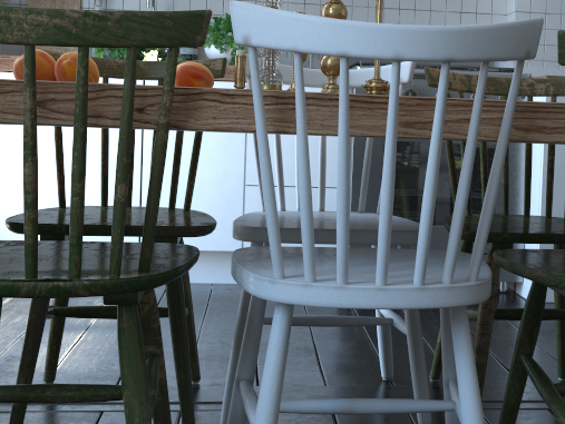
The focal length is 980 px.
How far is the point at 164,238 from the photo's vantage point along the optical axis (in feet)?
7.02

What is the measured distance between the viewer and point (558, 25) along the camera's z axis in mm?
4269

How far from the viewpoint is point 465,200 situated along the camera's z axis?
1410mm

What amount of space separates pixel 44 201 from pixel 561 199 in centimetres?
199

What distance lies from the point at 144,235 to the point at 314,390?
1130 mm

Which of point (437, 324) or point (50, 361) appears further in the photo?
point (437, 324)

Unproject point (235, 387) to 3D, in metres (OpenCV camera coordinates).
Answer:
(-0.08, 0.32, 1.80)

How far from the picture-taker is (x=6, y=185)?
12.8 ft

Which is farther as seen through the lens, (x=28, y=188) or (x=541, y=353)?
(x=541, y=353)

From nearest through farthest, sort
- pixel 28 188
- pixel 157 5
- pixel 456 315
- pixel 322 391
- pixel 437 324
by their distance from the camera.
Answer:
pixel 28 188
pixel 456 315
pixel 322 391
pixel 437 324
pixel 157 5

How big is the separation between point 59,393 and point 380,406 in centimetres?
52

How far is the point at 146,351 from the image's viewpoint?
5.88 feet

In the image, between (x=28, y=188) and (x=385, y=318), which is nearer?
(x=28, y=188)

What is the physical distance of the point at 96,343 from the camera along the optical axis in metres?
2.98

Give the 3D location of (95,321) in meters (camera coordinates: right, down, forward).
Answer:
(-0.60, 0.35, 3.28)

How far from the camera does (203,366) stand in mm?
2718

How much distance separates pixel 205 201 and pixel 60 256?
2307mm

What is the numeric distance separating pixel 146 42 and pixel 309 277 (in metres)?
0.40

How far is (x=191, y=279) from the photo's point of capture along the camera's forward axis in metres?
4.03

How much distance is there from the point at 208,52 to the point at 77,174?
8.97 ft

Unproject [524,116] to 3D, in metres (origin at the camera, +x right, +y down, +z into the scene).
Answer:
(0.37, -0.15, 1.46)

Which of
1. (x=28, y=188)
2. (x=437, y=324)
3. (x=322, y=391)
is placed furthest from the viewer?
(x=437, y=324)

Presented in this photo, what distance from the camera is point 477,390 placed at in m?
1.50
